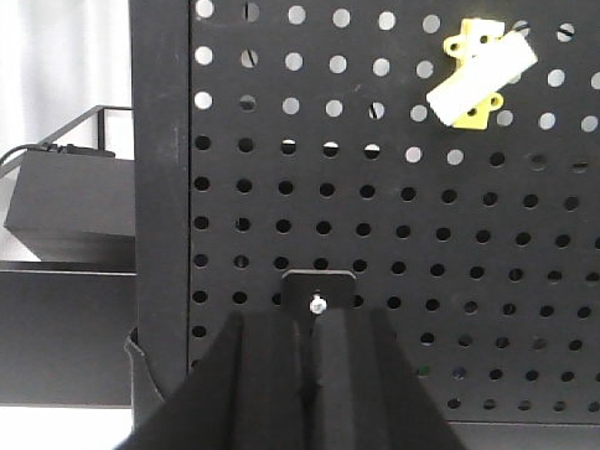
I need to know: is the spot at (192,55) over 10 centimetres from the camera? yep
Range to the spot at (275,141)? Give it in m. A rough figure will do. 0.22 metres
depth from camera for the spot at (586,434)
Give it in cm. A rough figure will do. 28 centimetres
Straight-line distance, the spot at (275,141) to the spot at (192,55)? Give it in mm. 43 millimetres
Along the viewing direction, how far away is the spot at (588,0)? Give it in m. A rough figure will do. 0.21 metres
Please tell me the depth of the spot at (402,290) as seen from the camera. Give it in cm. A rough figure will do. 25 centimetres
